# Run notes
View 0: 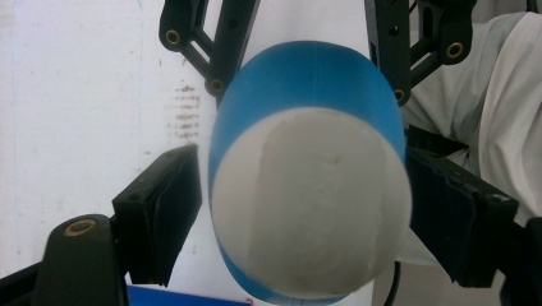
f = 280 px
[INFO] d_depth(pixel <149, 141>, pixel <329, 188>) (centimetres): 28.3
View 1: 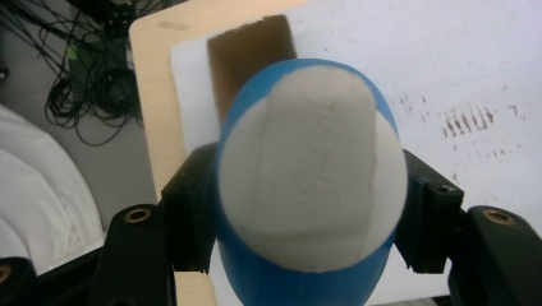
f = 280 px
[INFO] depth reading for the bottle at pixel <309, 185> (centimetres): 6.7
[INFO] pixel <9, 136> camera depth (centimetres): 127.6
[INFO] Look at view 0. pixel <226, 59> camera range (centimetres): 10.3
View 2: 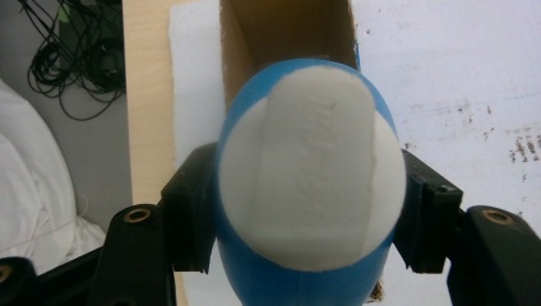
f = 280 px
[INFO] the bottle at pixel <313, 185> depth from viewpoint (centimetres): 6.7
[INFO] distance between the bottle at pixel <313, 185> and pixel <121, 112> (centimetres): 129.9
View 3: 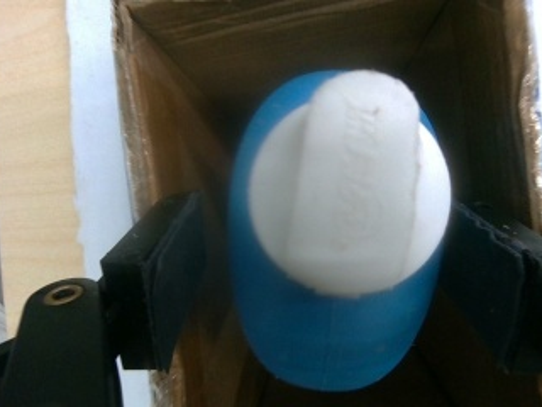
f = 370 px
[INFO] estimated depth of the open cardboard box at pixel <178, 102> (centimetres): 12.6
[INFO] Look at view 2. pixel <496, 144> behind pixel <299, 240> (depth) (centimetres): 25.4
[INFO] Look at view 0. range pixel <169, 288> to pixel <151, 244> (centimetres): 34.3
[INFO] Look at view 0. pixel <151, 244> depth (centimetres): 6.8
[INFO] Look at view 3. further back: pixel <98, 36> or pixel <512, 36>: pixel <98, 36>
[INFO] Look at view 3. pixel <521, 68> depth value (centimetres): 8.5
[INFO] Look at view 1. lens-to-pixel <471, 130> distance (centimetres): 41.0
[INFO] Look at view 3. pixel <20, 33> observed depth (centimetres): 30.8
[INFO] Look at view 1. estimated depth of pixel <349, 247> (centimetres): 6.8
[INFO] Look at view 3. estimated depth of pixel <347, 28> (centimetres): 11.7
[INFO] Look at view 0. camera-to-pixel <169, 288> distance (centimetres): 35.7
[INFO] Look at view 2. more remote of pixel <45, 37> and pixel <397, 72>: pixel <45, 37>
